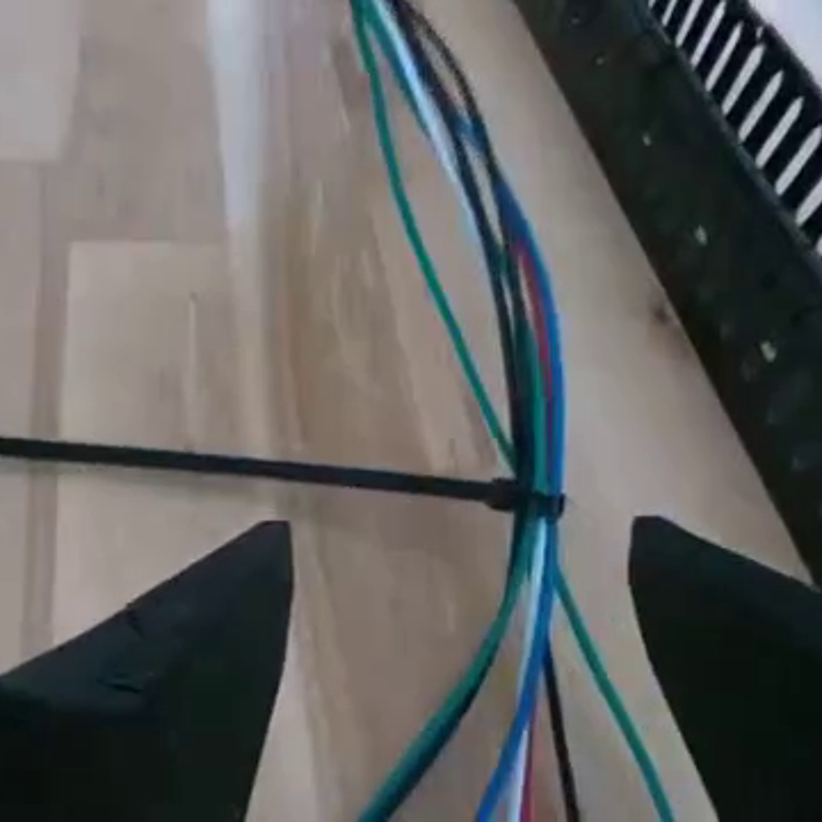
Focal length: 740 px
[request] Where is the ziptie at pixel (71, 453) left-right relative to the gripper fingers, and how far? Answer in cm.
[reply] Left by 8.5 cm.
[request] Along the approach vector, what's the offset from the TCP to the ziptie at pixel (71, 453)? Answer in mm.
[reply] Approx. 61 mm.
